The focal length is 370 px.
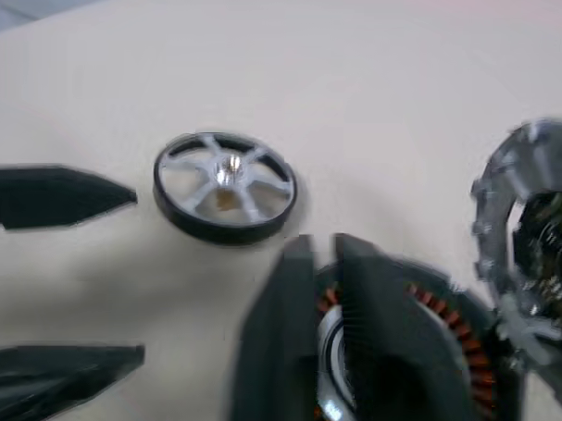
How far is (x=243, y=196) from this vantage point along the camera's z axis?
20.2cm

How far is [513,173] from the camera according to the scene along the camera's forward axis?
0.11 metres

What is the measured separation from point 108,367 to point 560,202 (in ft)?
0.43

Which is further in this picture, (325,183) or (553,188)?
(325,183)

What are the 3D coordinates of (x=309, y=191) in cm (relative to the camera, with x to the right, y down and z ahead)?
(1.8, -1.2, 23.1)

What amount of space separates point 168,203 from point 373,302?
0.15m

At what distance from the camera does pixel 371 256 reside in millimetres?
79

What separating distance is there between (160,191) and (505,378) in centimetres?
17.3

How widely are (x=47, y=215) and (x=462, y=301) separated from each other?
17.4 centimetres

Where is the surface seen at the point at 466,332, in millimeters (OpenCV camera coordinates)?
(74, 49, 146)

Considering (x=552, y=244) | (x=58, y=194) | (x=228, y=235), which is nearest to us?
(x=552, y=244)

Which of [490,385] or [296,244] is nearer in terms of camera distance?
[296,244]

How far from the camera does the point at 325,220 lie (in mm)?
216

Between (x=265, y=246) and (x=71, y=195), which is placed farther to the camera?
(x=265, y=246)

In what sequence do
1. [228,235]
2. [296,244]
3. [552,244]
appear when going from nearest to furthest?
[296,244], [552,244], [228,235]

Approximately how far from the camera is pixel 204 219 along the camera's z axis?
0.611ft

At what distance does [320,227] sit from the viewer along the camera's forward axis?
213mm

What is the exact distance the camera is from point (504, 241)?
130mm

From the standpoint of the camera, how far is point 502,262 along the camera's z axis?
0.13m

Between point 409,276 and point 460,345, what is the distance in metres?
0.03

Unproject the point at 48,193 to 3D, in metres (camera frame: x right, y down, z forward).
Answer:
(-0.092, -0.007, 0.143)

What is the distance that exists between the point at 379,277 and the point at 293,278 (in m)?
0.02

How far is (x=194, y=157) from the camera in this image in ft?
0.75
